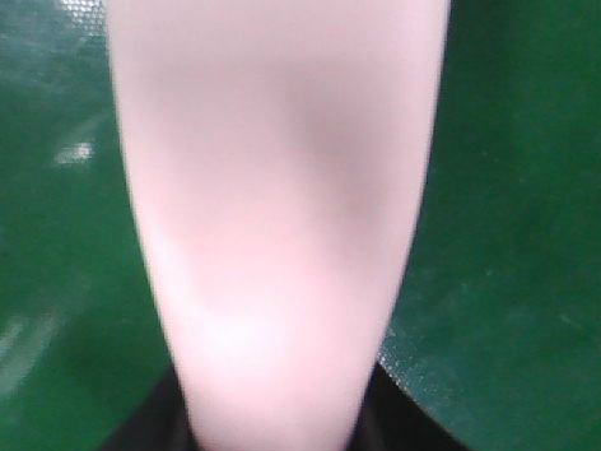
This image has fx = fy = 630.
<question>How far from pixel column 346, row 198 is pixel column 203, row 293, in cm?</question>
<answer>around 2 centimetres</answer>
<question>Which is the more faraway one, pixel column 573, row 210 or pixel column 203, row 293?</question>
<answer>pixel column 573, row 210</answer>
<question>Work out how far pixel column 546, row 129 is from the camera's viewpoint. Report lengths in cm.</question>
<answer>around 14 centimetres</answer>
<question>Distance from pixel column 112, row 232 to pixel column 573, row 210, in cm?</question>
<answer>around 10 centimetres</answer>
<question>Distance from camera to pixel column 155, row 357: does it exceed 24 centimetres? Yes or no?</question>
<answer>no</answer>
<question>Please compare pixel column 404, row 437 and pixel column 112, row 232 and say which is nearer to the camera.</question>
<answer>pixel column 404, row 437</answer>
